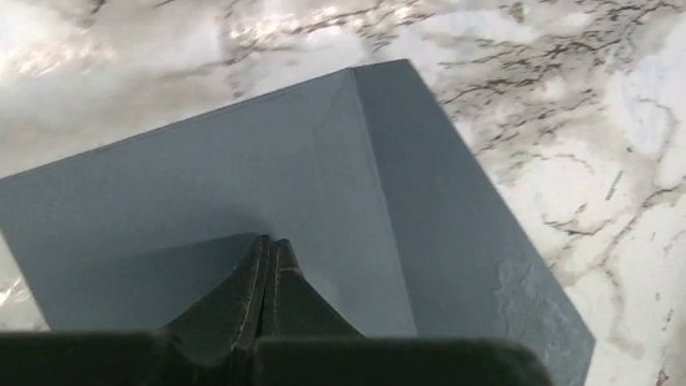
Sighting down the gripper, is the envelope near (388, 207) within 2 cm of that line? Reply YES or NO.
NO.
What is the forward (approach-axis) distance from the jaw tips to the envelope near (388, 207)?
Looks like 19 mm.
